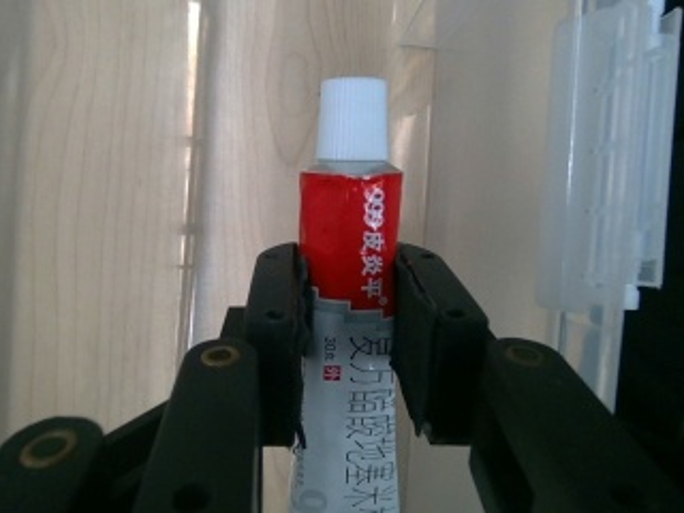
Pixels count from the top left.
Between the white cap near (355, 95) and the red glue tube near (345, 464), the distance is 3.1in.
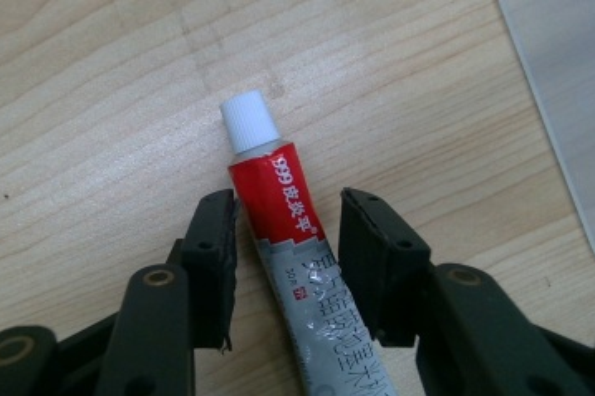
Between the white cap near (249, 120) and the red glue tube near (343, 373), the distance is 2.8in.
